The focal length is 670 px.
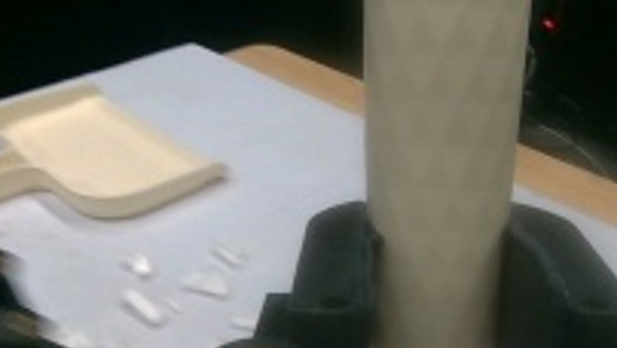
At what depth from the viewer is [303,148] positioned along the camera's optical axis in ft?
1.735

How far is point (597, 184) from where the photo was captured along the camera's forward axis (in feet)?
1.730

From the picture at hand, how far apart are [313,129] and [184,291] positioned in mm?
218

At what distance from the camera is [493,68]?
0.084 metres

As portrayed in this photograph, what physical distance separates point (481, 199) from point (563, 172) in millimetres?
491

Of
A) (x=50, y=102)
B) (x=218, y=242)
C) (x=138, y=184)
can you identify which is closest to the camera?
(x=218, y=242)

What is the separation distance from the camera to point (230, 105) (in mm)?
589

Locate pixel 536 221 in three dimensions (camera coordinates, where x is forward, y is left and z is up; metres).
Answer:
(0.092, -0.033, -0.007)

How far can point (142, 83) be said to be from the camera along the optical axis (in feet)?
2.020

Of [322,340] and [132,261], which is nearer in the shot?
[322,340]

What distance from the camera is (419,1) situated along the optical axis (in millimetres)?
82

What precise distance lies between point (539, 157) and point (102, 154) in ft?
1.155

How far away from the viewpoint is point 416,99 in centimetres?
8.5

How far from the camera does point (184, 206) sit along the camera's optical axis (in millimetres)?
453

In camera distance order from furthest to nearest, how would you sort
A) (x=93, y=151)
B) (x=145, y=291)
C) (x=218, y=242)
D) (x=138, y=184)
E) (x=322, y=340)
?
(x=93, y=151) → (x=138, y=184) → (x=218, y=242) → (x=145, y=291) → (x=322, y=340)

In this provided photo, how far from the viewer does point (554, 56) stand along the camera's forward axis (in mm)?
1959

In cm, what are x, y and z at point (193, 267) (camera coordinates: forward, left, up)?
(39.9, 6.7, -5.6)

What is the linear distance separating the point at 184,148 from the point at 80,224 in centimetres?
10.9

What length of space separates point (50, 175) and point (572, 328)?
0.423m

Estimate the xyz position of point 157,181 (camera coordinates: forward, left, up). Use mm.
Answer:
(474, 103, -6)

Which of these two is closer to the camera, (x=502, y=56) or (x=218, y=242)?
(x=502, y=56)

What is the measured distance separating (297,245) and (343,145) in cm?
14.2

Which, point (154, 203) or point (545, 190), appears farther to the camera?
point (545, 190)
